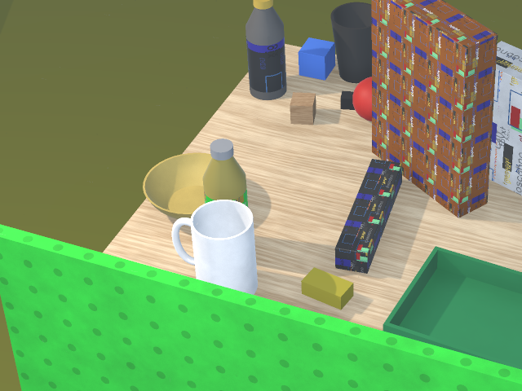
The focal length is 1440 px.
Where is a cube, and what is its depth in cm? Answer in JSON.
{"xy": [303, 108], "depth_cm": 217.0}
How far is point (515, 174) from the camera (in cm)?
201.8
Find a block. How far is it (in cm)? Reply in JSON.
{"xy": [347, 100], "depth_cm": 220.3}
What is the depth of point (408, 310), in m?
1.854
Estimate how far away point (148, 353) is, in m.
1.721
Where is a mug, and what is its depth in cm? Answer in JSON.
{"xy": [224, 253], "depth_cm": 182.8}
